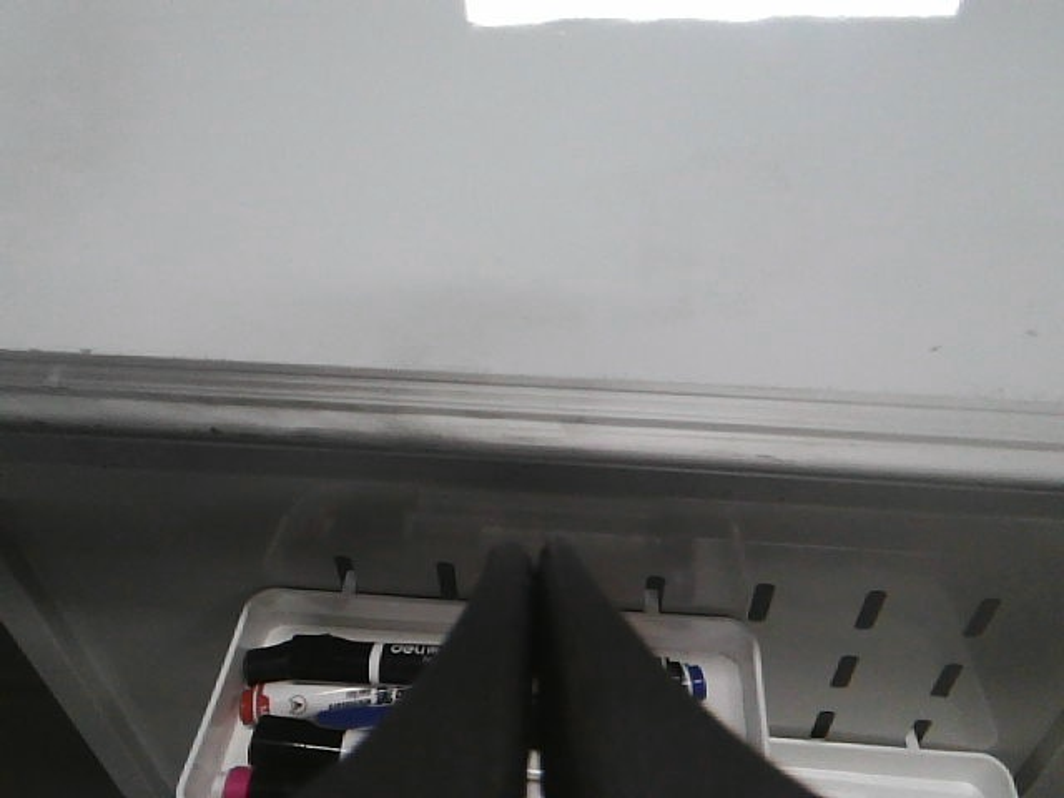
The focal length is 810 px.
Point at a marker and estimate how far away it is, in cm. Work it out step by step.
Location: (308, 657)
Edges: (340, 639), (340, 680)
Apparent span = 680 - 639 = 41 px
Real span ≈ 1.5 cm
Distance from the camera = focal length · real span / apparent span = 810 · 1.5 / 41 = 29.6 cm
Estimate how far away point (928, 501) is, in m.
0.194
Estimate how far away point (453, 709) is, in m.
0.073
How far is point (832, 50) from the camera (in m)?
0.196
